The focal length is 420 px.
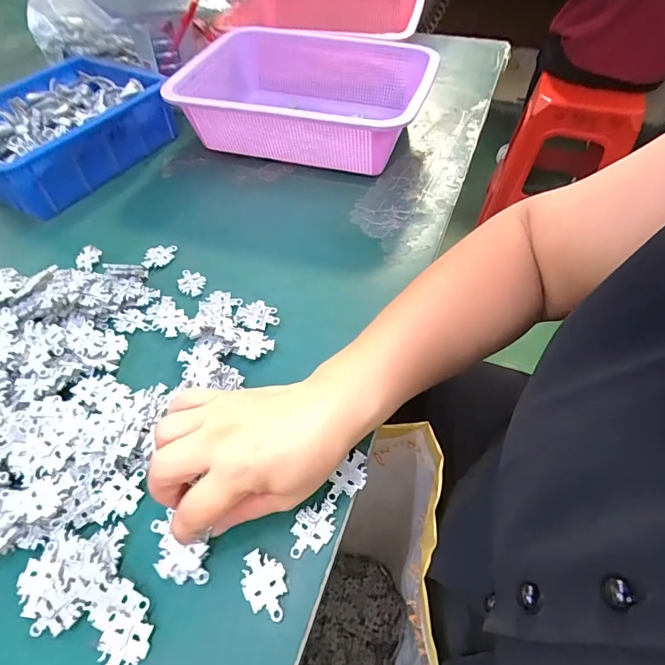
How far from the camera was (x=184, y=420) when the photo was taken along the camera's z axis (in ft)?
0.814

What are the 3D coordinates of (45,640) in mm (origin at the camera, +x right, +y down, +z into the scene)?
(-161, 173, 236)

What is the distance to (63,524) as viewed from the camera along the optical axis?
0.866ft

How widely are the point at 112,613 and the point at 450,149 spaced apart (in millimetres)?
581

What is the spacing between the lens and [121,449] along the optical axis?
0.282 metres

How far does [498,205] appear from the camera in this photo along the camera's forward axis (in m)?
1.583

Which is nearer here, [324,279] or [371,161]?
[324,279]

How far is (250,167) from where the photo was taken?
1.743 feet

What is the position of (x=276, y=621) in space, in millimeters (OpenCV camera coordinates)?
(-31, 163, 237)

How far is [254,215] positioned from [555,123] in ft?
4.026

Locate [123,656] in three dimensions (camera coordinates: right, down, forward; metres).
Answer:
(-0.113, 0.175, 0.227)

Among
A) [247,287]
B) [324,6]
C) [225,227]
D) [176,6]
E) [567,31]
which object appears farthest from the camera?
[567,31]

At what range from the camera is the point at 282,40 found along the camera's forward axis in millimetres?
572

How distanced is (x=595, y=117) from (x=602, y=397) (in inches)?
55.72

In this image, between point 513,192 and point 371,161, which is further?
point 513,192

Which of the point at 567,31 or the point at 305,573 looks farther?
the point at 567,31

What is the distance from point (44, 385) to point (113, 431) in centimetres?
8.1

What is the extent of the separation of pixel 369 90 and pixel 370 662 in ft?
2.778

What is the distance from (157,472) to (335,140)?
389 mm

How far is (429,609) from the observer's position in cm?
34.3

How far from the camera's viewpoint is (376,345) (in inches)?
11.13

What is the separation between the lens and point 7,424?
0.279m

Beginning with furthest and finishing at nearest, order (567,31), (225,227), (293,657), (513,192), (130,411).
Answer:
(513,192), (567,31), (225,227), (130,411), (293,657)
